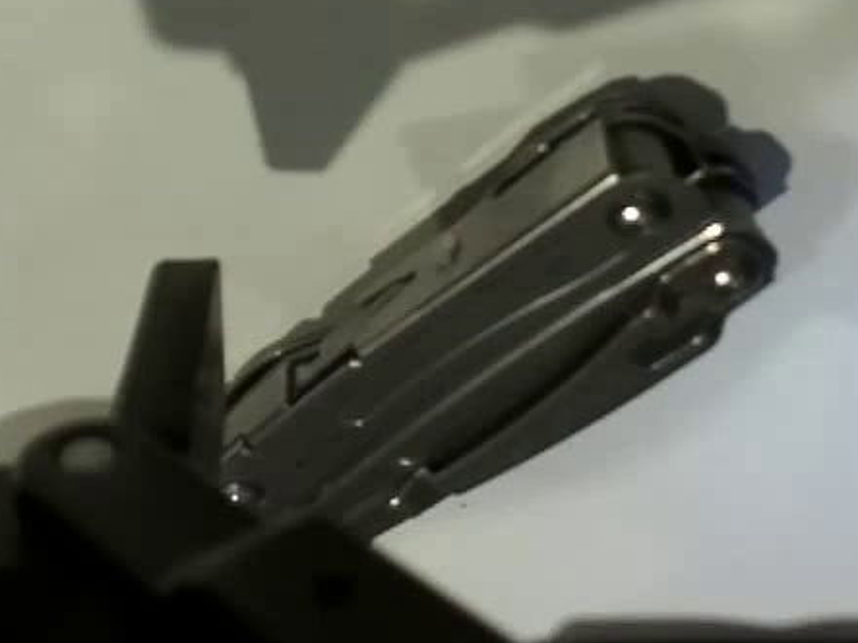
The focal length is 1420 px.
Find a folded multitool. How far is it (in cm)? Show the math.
Position in the image: (504, 341)
Edge pixels: (423, 220), (588, 423)
Size in pixels = √((588 - 423)² + (423 - 220)²) = 262 px
Physical size ≈ 3.4 cm
Distance from the camera = focal length × physical size / size in pixels = 1420 × 3.4 / 262 = 18.4 cm
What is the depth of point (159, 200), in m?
0.192
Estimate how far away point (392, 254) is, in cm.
19.4
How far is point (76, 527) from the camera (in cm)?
10.7
